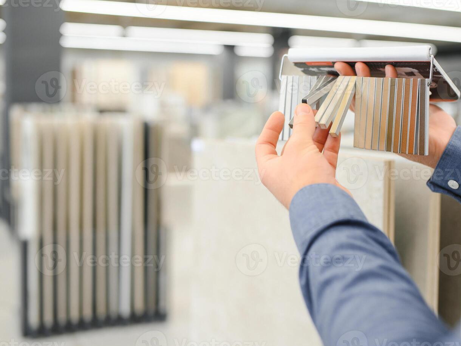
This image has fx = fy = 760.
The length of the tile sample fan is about 0.242 m.
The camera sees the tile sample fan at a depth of 1.047 m.
